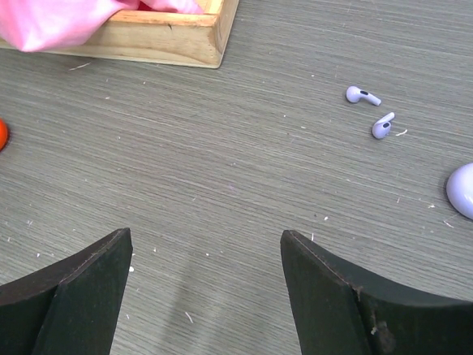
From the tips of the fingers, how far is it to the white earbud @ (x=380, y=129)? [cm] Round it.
21 cm
